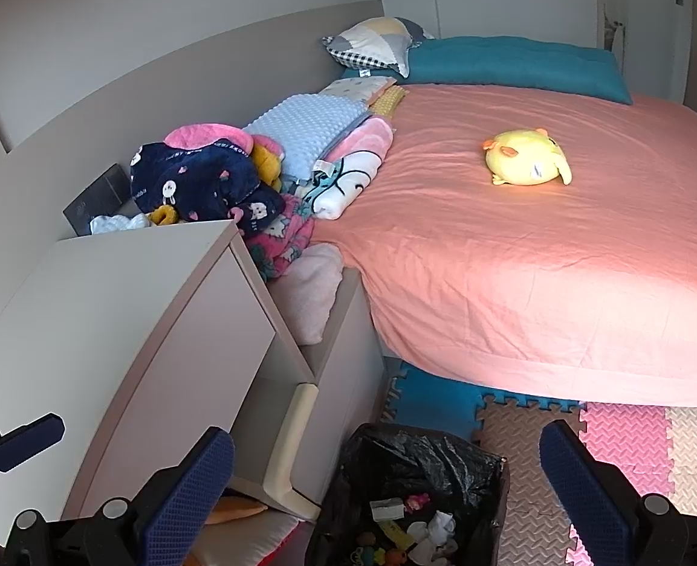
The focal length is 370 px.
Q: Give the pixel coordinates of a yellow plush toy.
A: column 529, row 157
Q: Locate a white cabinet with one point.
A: column 142, row 327
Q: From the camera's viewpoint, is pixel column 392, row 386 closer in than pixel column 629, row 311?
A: No
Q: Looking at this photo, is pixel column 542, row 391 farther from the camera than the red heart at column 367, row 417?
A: No red heart visible
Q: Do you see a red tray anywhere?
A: No
